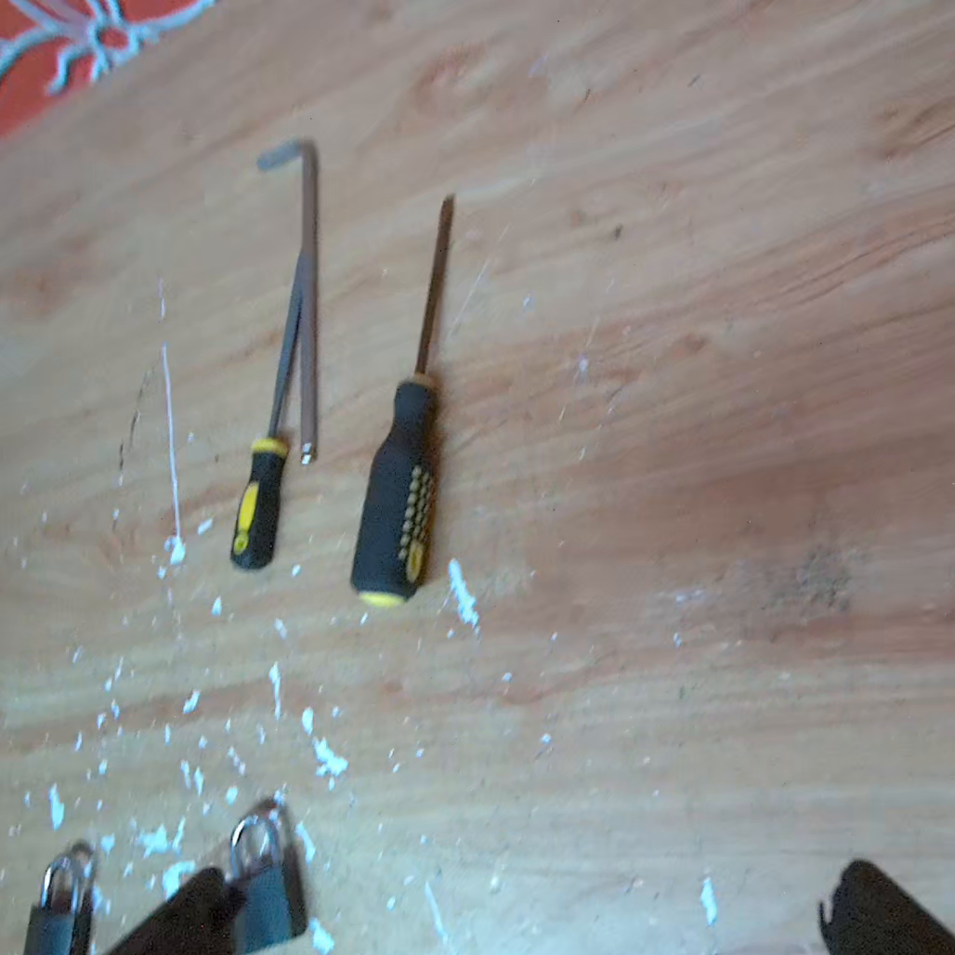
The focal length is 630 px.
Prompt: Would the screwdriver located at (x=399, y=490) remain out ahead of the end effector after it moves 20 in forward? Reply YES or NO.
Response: NO

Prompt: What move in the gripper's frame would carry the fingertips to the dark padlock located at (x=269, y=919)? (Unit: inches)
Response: left by 4.2 in, down by 6.2 in, forward by 4.1 in

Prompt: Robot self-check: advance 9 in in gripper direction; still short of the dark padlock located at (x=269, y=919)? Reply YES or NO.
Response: NO

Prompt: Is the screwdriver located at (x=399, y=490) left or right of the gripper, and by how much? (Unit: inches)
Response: left by 2.1 in

